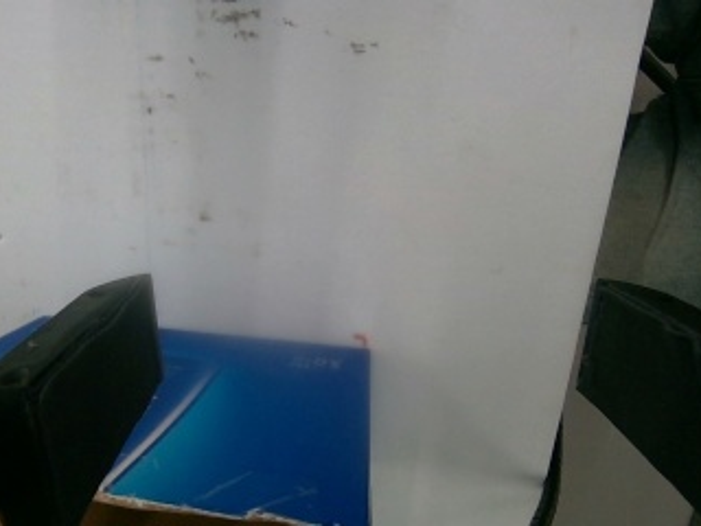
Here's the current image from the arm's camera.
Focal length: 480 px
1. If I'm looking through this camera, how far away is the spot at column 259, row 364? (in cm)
29.9 centimeters
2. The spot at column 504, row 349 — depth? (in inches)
13.1 inches
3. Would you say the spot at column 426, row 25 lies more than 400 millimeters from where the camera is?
Nope
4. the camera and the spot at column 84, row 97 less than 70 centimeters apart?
Yep
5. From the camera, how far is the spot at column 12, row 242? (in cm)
32.4 centimeters
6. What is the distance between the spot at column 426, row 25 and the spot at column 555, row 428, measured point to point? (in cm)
28.6 centimeters
